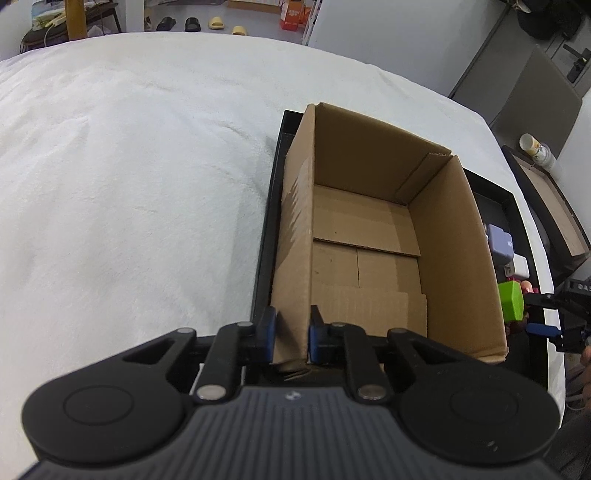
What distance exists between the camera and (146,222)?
230 millimetres

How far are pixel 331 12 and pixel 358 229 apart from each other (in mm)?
1502

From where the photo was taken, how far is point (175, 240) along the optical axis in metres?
0.23

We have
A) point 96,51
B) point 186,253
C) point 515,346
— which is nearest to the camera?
point 186,253

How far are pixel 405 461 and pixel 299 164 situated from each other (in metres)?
0.19

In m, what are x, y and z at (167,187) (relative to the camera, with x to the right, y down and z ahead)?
(-0.125, -0.059, 0.253)

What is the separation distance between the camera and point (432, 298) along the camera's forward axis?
23.3 cm

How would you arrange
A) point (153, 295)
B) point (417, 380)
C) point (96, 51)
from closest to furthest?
point (417, 380) < point (153, 295) < point (96, 51)

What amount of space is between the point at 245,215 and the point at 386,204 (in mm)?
153

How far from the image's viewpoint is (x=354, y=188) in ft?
0.92

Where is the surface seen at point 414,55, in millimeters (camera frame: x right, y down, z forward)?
(715, -1107, 1199)

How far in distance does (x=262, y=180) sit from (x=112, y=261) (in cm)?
17.1

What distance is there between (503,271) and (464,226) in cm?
20.4

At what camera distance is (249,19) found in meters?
1.65

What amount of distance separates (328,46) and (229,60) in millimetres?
1226

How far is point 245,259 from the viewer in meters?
0.24

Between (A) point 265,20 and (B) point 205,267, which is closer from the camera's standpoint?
(B) point 205,267

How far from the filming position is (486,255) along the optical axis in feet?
0.59

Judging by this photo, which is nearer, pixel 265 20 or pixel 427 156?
pixel 427 156

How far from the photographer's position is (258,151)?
304 mm

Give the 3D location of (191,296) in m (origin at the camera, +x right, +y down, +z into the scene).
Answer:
(-0.081, 0.040, 0.209)

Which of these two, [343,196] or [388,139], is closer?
[388,139]

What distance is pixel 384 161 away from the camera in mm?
244
